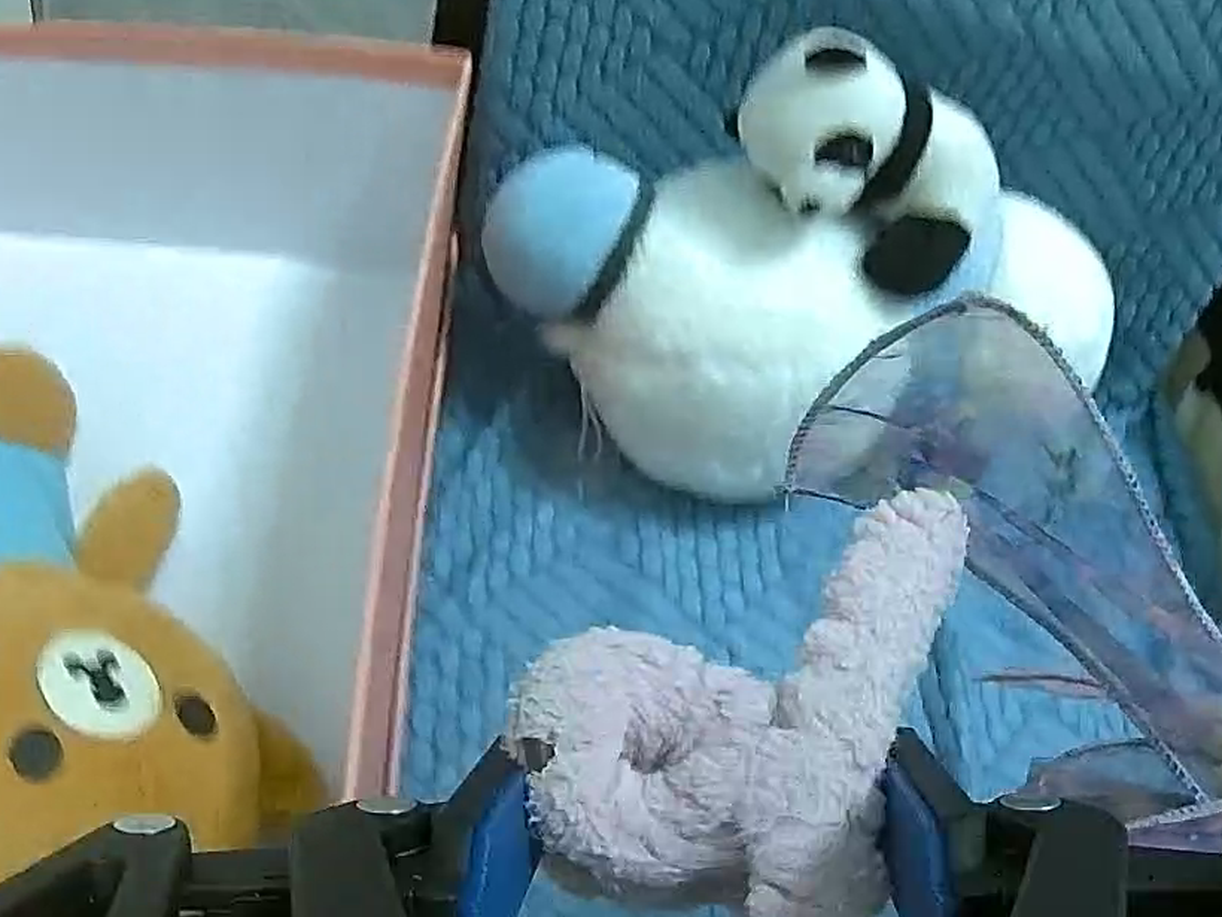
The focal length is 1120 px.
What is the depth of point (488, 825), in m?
0.112
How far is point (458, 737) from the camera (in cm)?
38.1
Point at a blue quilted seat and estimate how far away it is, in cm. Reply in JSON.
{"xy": [572, 516], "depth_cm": 44.8}
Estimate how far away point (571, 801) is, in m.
0.128
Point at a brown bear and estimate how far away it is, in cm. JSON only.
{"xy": [36, 635], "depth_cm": 26.5}
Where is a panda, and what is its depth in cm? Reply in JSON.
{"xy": [856, 136], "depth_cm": 36.6}
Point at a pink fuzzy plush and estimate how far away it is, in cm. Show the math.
Location: (707, 755)
Opposite edges: (507, 720), (879, 778)
Apparent span = √((879 - 507)² + (778 - 720)²) = 376 px
Real span ≈ 4.6 cm
Distance = focal length × real span / apparent span = 1120 × 4.6 / 376 = 13.7 cm
